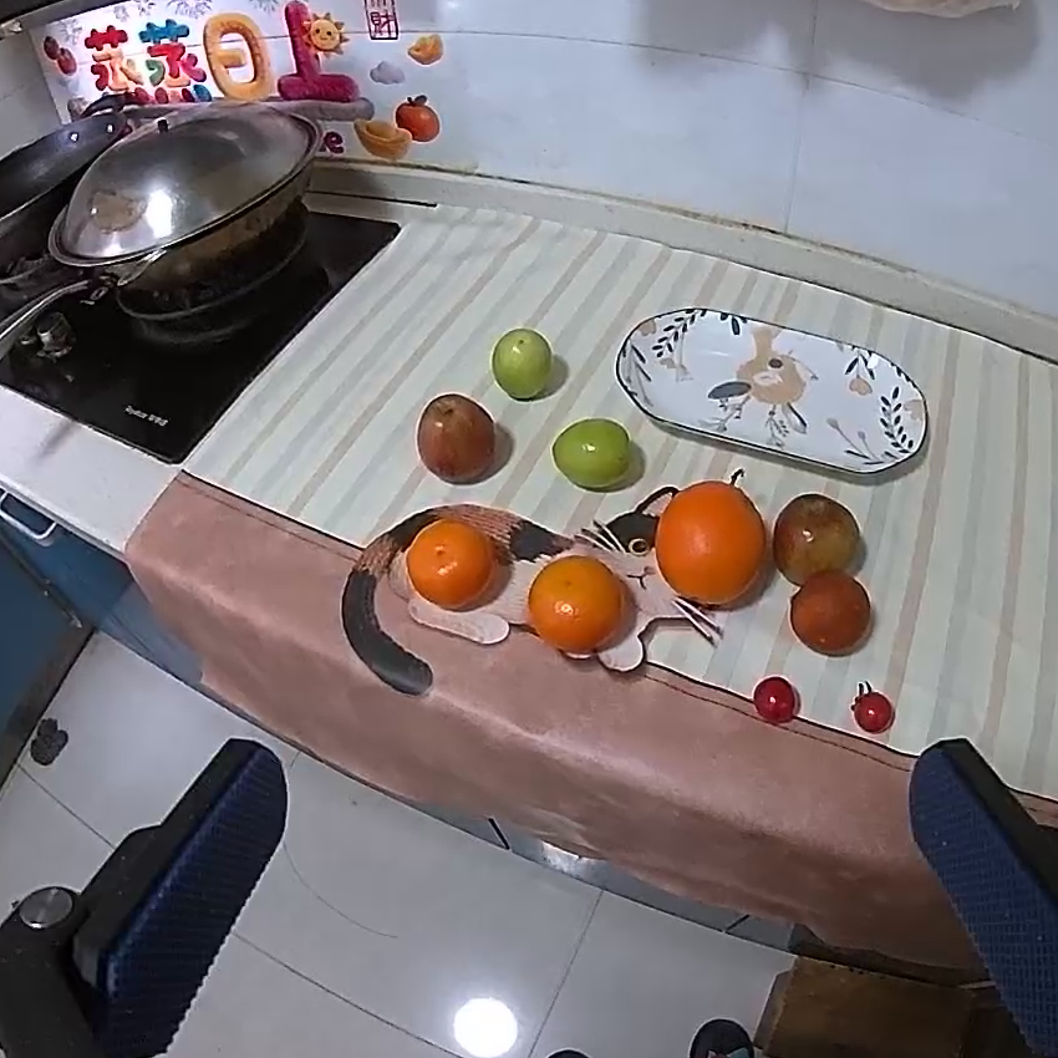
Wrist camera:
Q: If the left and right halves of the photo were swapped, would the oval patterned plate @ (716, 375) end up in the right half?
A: No
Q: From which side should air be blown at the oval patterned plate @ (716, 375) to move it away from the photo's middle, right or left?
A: Left
